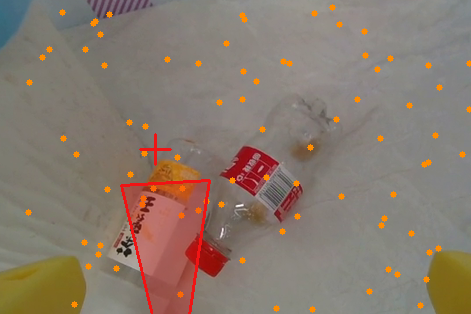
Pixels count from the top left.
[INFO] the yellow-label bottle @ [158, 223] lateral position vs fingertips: Left: 6.8 centimeters.
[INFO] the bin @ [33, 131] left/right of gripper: Left.
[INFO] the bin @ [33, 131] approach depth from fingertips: 10.0 centimeters.
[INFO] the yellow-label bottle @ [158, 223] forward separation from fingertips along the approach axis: 13.1 centimeters.
